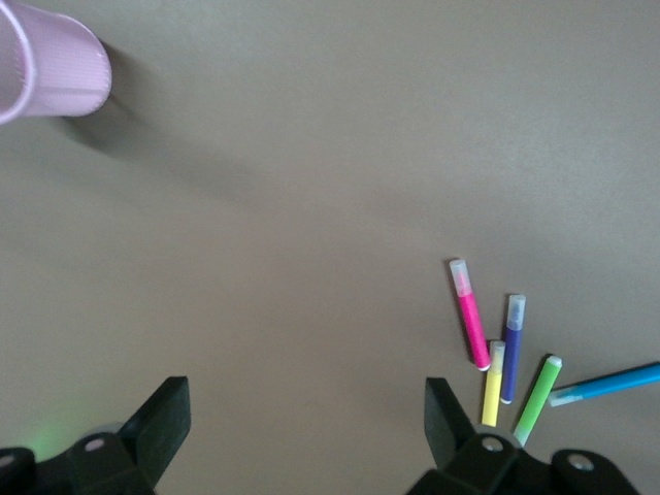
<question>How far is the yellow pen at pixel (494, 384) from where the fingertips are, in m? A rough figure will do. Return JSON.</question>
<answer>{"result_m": 0.35}</answer>
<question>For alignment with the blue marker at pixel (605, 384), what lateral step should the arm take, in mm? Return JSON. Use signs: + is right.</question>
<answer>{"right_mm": 312}</answer>
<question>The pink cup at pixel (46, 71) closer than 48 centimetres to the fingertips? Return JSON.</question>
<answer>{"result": true}</answer>
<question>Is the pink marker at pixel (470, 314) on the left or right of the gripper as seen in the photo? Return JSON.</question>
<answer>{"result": "right"}</answer>
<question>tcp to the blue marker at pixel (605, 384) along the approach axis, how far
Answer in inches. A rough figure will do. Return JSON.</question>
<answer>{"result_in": 10}</answer>
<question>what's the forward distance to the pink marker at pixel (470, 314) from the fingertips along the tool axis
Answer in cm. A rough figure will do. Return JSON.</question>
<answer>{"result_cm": 25}</answer>
